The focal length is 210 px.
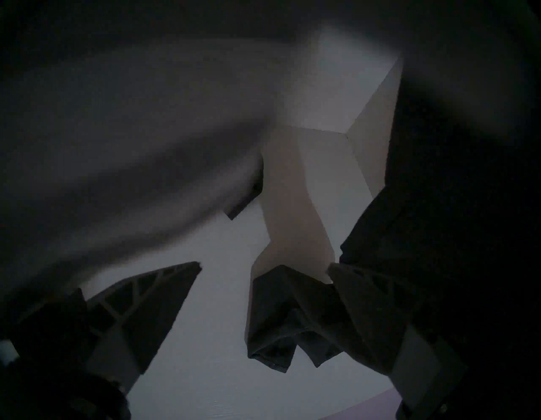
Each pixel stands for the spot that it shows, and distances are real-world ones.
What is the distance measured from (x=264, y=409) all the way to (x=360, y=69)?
0.53m

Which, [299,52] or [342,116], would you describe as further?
[342,116]

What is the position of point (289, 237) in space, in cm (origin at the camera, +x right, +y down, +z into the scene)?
(3.5, 5.0, 33.0)

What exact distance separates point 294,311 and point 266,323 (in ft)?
0.13

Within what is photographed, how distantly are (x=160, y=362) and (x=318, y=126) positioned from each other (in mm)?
498

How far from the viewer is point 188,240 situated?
0.943 feet

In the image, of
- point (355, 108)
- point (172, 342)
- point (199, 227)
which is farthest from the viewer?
point (355, 108)

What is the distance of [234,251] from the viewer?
0.30m

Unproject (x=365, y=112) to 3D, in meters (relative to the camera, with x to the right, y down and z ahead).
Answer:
(0.204, -0.197, 0.406)

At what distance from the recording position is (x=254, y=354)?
0.23m

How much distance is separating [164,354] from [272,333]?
5.17 inches

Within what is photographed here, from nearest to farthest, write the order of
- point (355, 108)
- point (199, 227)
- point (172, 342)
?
1. point (172, 342)
2. point (199, 227)
3. point (355, 108)

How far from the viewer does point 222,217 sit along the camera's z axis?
31.7cm

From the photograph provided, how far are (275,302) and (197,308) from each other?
0.10 metres

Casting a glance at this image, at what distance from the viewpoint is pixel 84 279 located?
22.5cm

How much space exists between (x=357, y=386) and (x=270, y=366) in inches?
5.36

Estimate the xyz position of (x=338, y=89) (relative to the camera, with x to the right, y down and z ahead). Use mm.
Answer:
(135, -223, 370)

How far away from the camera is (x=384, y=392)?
0.24 meters

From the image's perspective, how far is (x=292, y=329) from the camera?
0.720 feet

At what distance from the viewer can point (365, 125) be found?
41.1 cm

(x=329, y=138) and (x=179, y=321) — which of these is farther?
(x=329, y=138)

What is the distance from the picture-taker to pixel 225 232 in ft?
1.01

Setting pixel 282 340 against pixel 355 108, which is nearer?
pixel 282 340
